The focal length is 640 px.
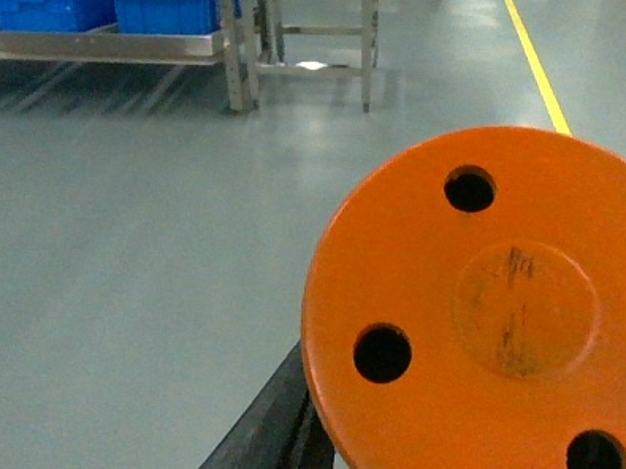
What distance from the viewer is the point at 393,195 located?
0.223ft

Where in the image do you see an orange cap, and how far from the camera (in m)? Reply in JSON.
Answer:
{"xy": [522, 317], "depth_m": 0.064}

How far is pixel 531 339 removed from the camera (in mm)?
64

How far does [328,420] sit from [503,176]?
3.1 cm

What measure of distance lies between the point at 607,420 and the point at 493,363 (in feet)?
0.042

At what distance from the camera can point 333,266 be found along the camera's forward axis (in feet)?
0.223

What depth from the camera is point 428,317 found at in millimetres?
65

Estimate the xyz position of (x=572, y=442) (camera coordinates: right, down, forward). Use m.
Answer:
(0.026, 0.021, 0.063)

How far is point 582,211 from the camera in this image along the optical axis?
2.54 inches

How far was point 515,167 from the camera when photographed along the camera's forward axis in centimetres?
6.7

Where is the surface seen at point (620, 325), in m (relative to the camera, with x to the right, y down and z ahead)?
(0.032, 0.010, 0.063)

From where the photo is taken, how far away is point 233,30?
2.386 metres

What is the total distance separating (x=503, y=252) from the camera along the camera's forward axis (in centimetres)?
6.5
